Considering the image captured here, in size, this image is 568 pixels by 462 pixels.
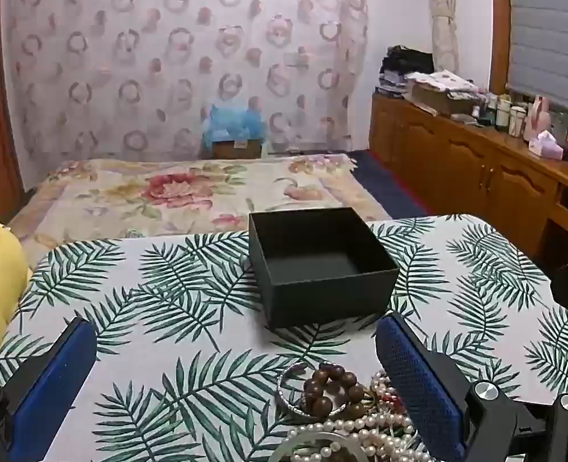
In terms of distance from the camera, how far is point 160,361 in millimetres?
275

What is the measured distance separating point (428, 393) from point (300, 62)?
2.255 meters

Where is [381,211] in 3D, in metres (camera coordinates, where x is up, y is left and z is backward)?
(0.064, -0.342, -1.191)

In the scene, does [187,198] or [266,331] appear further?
[187,198]

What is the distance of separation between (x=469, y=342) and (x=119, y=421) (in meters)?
0.332

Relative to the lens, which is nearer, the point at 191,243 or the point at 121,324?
the point at 121,324

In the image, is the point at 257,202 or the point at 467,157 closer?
the point at 257,202

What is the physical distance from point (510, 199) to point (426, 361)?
1.550 metres

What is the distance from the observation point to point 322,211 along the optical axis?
0.413m

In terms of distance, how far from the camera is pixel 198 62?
189.4 cm

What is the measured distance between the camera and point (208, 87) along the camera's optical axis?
1.992 metres

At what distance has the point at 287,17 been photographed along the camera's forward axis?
1882 millimetres

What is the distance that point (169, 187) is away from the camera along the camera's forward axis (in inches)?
49.18

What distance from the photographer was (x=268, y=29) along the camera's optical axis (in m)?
1.903

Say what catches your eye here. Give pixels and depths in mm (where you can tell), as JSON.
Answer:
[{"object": "silver bangle", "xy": [289, 394]}, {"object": "floral cover", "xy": [193, 192], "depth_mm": 1225}, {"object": "cluttered wooden counter", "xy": [493, 152], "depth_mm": 1364}, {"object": "brown wooden bead bracelet", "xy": [331, 391]}]

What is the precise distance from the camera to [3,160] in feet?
3.109

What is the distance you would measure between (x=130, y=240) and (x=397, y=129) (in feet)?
6.591

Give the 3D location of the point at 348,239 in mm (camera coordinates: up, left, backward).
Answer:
(-10, -79, -424)
